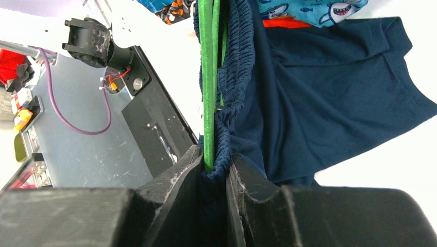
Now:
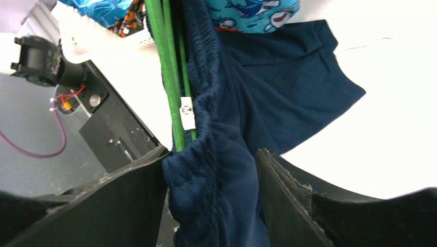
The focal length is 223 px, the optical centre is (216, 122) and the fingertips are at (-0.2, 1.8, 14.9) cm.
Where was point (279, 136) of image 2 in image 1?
[319, 149]
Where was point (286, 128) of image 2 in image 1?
[331, 141]
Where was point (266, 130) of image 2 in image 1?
[303, 142]
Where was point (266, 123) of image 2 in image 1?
[305, 133]
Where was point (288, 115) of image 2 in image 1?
[335, 126]
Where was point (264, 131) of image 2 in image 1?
[300, 142]
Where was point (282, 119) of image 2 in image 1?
[326, 131]
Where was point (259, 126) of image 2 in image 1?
[295, 137]
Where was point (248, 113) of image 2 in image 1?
[285, 120]
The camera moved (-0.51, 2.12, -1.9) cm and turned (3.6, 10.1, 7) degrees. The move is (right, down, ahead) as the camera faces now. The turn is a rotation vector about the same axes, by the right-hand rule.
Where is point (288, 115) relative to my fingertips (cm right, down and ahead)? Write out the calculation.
Same point in image 1: (335, 126)
Lens distortion: small
Without the rotation = (335, 126) rotated by (-3.6, -10.1, -7) degrees = (289, 128)
Parallax in y = 128 - 115 = 13 px
Pixels from centre = 128 - 122 = 6 px
Depth = (focal length * move down - pixels from centre * move ahead) / parallax = (223 * 2.12 - 6 * (-1.9)) / 13 = (472.76 - (-11.4)) / 13 = 484.16 / 13 = 37.2 cm
Right of the camera ~ 12.1 cm
Down from the camera ~ -1.3 cm
From the fingertips = (right, down, depth) - fingertips = (12.1, -1.3, 37.2) - (-0.2, 1.8, 14.9) = (12.3, -3.1, 22.3) cm
Would the fingertips close on that exact spot? no
